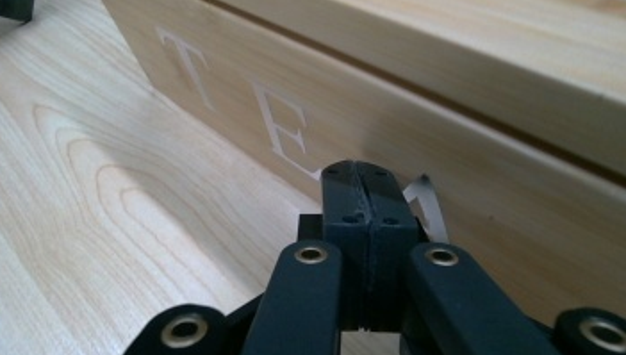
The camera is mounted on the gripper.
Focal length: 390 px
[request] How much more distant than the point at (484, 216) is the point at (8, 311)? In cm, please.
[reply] 6.7 centimeters.
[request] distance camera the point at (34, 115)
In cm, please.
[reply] 21.4 centimeters.
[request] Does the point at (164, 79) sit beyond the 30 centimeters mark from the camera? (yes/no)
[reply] No.
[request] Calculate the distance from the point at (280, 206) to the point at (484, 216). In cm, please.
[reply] 9.0 centimeters.
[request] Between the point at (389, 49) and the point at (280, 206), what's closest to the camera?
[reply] The point at (389, 49).
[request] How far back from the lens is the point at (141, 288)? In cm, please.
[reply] 14.2 centimeters.
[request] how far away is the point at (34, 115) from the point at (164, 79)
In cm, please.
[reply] 8.7 centimeters.
